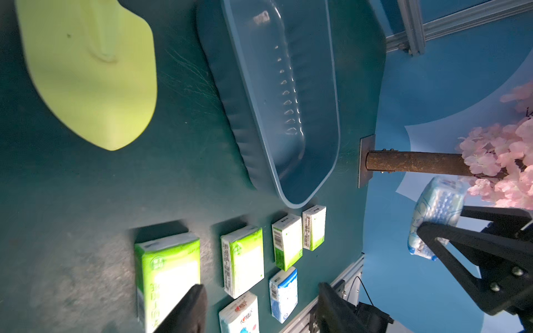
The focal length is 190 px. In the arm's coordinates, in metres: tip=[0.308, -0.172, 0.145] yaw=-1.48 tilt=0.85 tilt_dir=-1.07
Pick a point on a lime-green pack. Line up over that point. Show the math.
Lime-green pack: pixel (167, 258)
Where the gripper would land: (167, 215)
Gap right in the image: about -0.011 m
Gap up in the image: about -0.028 m
Image right, in the arm's axes = (cos(yaw), sin(yaw)) = (cos(-1.48), sin(-1.48)) = (0.091, -0.996)
Image up, in the arm's axes = (-sin(yaw), cos(yaw)) = (0.996, 0.091)
Move = gap right * image right + gap up * image up = -0.011 * (0.091, -0.996) + (-0.028) * (0.996, 0.091) = (-0.029, 0.008) m
Target = tip + move = (0.308, -0.172) + (-0.029, 0.008) = (0.279, -0.164) m
Length of the move = sqrt((-0.029)^2 + 0.008^2) = 0.030 m
Already lined up (within 0.02 m)? 0.030 >= 0.02, so no
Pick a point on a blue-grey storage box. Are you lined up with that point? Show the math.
Blue-grey storage box: pixel (265, 40)
Where the gripper would land: (167, 215)
Gap right in the image: about 0.131 m
Gap up in the image: about 0.189 m
Image right, in the arm's axes = (cos(yaw), sin(yaw)) = (cos(-1.48), sin(-1.48)) = (0.091, -0.996)
Image up, in the arm's axes = (-sin(yaw), cos(yaw)) = (0.996, 0.091)
Move = gap right * image right + gap up * image up = 0.131 * (0.091, -0.996) + 0.189 * (0.996, 0.091) = (0.200, -0.113) m
Target = tip + move = (0.308, -0.172) + (0.200, -0.113) = (0.508, -0.285) m
Length of the move = sqrt(0.200^2 + (-0.113)^2) = 0.230 m
Lined up (within 0.02 m)? 0.230 >= 0.02, so no
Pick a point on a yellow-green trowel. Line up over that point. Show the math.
Yellow-green trowel: pixel (89, 54)
Where the gripper would land: (167, 215)
Gap right in the image: about -0.044 m
Gap up in the image: about 0.123 m
Image right, in the arm's axes = (cos(yaw), sin(yaw)) = (cos(-1.48), sin(-1.48)) = (0.091, -0.996)
Image up, in the arm's axes = (-sin(yaw), cos(yaw)) = (0.996, 0.091)
Move = gap right * image right + gap up * image up = -0.044 * (0.091, -0.996) + 0.123 * (0.996, 0.091) = (0.119, 0.055) m
Target = tip + move = (0.308, -0.172) + (0.119, 0.055) = (0.427, -0.117) m
Length of the move = sqrt(0.119^2 + 0.055^2) = 0.131 m
Already lined up (within 0.02 m)? 0.131 >= 0.02, so no
